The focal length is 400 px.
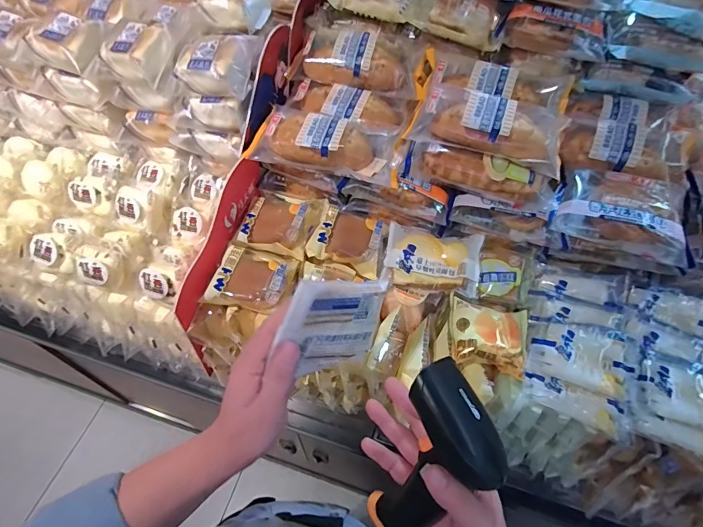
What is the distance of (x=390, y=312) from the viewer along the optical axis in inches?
22.77

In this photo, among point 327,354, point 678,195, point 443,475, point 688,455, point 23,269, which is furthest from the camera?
point 23,269

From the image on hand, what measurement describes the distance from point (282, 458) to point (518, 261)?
0.885 m

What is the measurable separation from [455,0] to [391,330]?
490 millimetres

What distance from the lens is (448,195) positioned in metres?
0.589

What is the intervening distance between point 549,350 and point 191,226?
52.4 centimetres

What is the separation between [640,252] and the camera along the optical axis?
50.9cm

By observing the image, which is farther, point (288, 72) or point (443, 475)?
point (288, 72)

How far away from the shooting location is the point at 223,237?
0.571 meters

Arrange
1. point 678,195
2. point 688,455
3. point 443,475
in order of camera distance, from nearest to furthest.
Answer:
1. point 443,475
2. point 688,455
3. point 678,195

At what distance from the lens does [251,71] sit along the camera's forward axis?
22.56 inches

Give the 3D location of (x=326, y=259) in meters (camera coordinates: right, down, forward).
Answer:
(-0.038, -0.006, 0.594)

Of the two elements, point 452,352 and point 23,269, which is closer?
point 452,352

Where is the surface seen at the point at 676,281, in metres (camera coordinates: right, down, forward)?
(0.452, 0.025, 0.549)

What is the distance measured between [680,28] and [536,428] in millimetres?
565

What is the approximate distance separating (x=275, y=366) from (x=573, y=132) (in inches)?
21.73

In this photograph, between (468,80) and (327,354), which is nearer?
(327,354)

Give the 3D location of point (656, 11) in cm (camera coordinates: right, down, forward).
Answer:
(40.4, -33.4, 52.3)

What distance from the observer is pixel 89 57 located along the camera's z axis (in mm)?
583

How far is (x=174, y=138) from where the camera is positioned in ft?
2.014

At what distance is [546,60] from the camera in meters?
0.605

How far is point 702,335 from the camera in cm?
52.4

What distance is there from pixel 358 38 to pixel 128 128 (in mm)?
396
